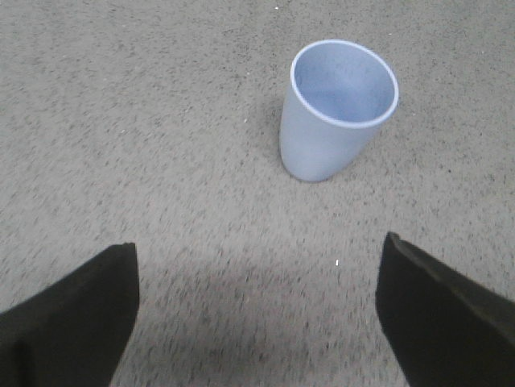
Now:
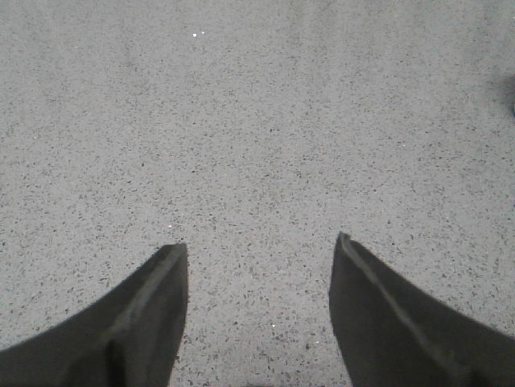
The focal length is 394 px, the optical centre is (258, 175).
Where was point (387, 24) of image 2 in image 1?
hidden
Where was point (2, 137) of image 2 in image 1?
out of view
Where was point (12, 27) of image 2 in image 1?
out of view
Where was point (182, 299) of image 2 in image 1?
on the gripper
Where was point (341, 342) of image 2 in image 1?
on the gripper
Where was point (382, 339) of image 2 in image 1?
on the gripper
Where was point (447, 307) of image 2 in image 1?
on the gripper
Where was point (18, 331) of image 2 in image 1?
out of view
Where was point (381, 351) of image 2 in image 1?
on the gripper
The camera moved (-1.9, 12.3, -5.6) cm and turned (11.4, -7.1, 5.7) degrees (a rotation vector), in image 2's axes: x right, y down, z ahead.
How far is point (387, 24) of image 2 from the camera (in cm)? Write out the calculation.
Match in image 1: hidden, so can't triangulate
Estimated depth ≈ 51.1 cm
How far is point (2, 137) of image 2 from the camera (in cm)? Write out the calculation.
Match in image 1: out of view, so can't triangulate
Estimated depth ≈ 39.9 cm
